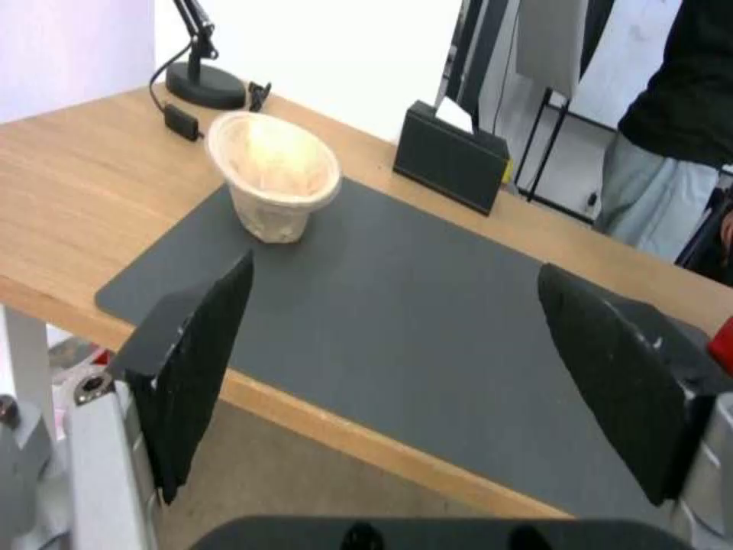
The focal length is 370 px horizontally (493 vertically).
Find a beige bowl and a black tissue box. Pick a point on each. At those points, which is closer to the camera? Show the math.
Beige bowl: pixel (281, 173), depth ≈ 48.4 cm
Black tissue box: pixel (464, 165), depth ≈ 65.9 cm
Comparison: 48.4 < 65.9
Closer to the camera: beige bowl
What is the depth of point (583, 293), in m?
0.107
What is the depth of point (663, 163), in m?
1.173
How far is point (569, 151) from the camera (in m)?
2.628
